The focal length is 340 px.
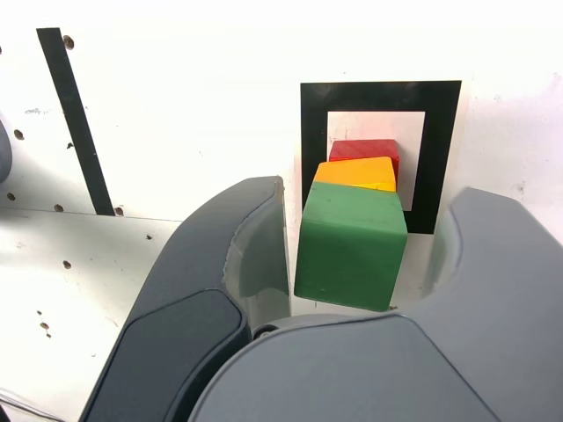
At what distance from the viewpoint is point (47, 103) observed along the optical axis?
271mm

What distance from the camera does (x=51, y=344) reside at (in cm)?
42.2

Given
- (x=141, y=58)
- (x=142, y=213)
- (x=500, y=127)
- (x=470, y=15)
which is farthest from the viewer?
(x=142, y=213)

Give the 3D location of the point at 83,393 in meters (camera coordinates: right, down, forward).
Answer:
(-0.264, 0.245, 0.458)

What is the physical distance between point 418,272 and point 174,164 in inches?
8.23

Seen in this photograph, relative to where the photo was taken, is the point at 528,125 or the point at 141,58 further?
the point at 141,58

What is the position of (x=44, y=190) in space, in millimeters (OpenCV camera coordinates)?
(-215, -19, 312)

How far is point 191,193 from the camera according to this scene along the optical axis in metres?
0.280

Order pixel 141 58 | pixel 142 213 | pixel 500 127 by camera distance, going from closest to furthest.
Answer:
1. pixel 500 127
2. pixel 141 58
3. pixel 142 213

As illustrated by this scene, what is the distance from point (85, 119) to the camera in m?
0.270

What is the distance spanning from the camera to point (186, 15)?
220 millimetres

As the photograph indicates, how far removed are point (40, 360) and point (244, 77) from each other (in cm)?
45.8

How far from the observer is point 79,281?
359 millimetres

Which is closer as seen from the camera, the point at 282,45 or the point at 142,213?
the point at 282,45

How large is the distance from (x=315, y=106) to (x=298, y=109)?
0.45 inches

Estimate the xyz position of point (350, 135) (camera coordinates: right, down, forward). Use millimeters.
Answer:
(48, -51, 232)

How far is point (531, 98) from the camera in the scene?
0.657 ft

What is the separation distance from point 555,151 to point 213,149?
0.225m

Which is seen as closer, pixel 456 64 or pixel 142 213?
pixel 456 64

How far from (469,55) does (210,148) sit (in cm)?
17.8

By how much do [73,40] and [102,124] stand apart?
6.0 cm

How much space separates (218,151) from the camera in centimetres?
25.8

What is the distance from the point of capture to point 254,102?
0.236 meters
